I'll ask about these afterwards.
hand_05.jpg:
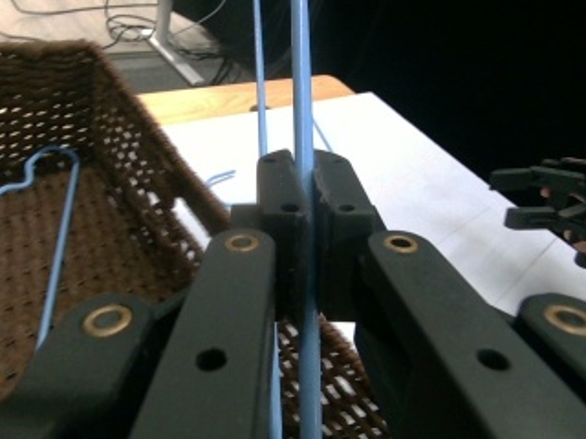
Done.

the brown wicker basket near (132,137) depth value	1.0 feet.
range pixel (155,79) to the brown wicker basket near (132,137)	5.4 feet.
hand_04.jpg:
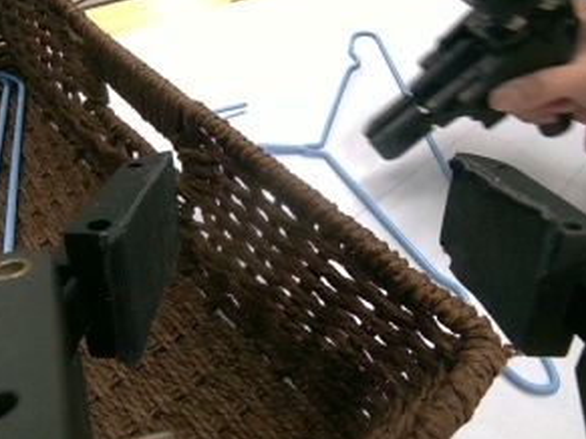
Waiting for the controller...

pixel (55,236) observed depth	0.8 feet.
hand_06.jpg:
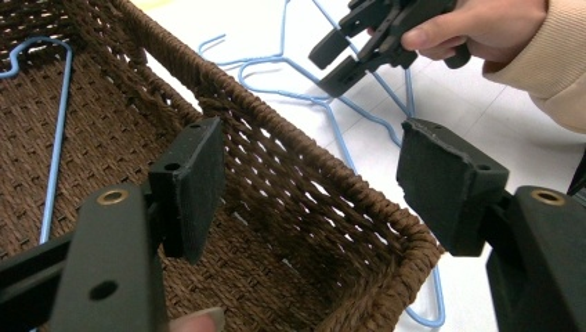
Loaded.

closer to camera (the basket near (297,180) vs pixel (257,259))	The basket near (297,180).
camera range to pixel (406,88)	1.2 feet.
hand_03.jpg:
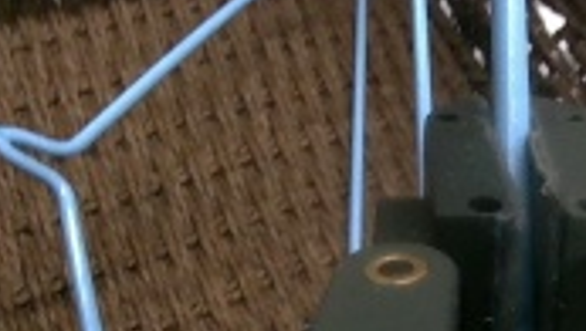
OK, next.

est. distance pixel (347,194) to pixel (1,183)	0.4 feet.
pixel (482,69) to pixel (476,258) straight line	0.9 feet.
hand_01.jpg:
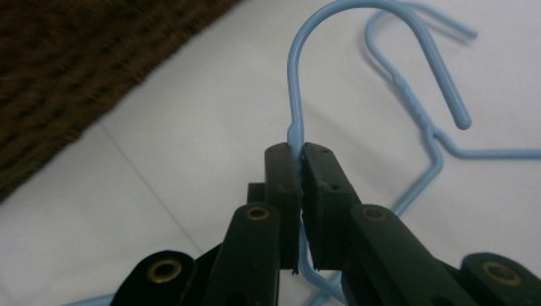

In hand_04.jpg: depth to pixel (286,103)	1.3 feet.
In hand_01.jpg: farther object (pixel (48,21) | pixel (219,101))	Pixel (219,101).
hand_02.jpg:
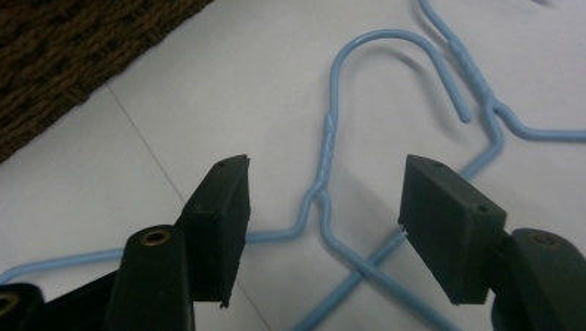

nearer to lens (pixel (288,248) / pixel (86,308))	Pixel (86,308).
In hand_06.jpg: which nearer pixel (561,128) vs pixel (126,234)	Pixel (126,234).
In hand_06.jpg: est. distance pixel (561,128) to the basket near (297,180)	1.3 feet.
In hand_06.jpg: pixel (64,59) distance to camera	1.0 feet.
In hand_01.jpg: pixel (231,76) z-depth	0.6 feet.
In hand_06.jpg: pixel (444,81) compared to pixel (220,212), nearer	Pixel (220,212).
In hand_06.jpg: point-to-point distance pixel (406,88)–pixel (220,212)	0.9 feet.
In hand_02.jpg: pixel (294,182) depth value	0.5 feet.
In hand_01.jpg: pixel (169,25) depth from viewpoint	0.6 feet.
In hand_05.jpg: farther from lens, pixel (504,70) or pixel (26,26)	Pixel (26,26).
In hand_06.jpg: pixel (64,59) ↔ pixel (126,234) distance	1.1 feet.
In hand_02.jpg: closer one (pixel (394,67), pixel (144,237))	Pixel (144,237).
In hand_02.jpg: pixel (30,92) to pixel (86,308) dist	0.5 feet.
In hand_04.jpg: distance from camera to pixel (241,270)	0.7 feet.
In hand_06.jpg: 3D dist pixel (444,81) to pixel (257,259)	1.1 feet.
